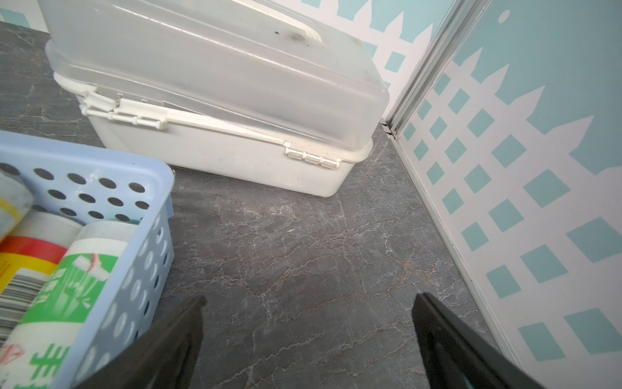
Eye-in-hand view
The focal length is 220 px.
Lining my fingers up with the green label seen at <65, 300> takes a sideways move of twelve centimetres to the left.
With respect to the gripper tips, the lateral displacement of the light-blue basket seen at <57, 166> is fourteen centimetres to the left.
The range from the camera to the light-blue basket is twelve centimetres.
